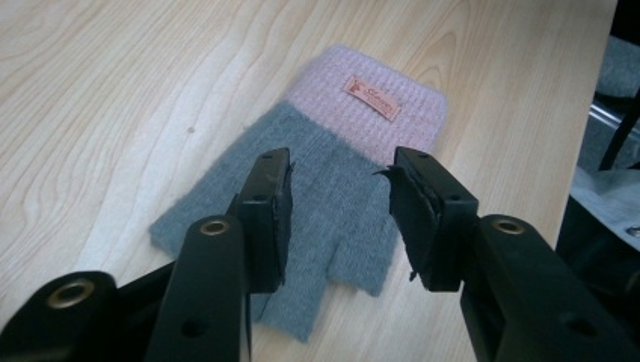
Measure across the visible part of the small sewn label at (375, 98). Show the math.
Physical span ≈ 3.1 cm
Opposite edges: (349, 81), (397, 113)
Span in the image = √((397 - 349)² + (113 - 81)²) = 58 px
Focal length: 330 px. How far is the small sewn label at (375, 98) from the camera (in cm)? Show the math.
Distance = focal length · physical span / span in the image = 330 · 3.1 / 58 = 17.6 cm
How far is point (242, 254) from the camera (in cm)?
6.6
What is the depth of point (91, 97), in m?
0.19
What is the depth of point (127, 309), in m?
0.06
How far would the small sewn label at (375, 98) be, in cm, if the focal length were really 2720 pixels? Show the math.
Distance = focal length · physical span / span in the image = 2720 · 3.1 / 58 = 145.4 cm
